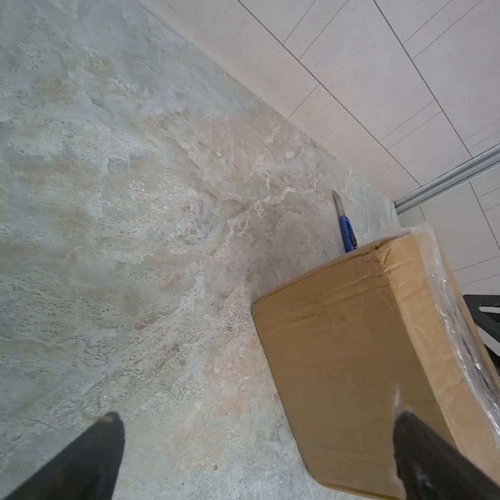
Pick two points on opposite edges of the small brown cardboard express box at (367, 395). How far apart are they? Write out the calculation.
Physical span ≈ 16.4 cm
Endpoints: (290, 424), (458, 363)
Apparent span = √((458 - 290)² + (424 - 363)²) = 179 px
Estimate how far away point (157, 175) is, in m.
0.287
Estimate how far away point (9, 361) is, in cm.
16.9
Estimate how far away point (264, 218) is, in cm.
38.0
